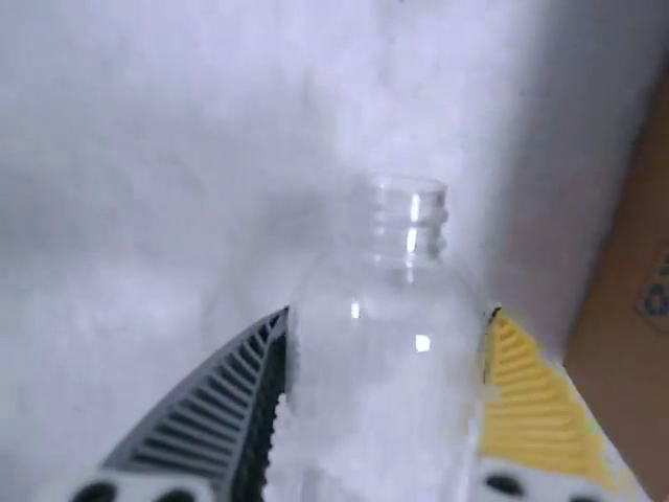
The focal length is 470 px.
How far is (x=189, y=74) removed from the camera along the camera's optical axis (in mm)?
120

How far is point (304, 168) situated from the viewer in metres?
0.127

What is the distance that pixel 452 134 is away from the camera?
0.124 m

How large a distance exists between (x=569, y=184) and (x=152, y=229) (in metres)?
0.117

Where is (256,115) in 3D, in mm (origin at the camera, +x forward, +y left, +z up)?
(123, 21, 36)

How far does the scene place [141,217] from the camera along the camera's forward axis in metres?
0.132

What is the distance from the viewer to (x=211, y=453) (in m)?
0.082

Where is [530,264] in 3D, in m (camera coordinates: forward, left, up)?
(0.141, -0.058, -0.003)

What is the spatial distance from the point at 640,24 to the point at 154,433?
0.144 meters

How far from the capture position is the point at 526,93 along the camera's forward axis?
0.122 meters

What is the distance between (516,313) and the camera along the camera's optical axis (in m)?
0.147

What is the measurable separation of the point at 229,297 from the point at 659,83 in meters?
0.130

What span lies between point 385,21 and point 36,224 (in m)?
0.109

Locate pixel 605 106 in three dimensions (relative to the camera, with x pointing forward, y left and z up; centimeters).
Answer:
(12.4, -7.1, 3.8)

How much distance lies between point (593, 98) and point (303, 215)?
82 mm

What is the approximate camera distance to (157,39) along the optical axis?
11.7 cm

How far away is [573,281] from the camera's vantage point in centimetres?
14.3

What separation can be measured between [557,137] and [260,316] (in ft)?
0.319
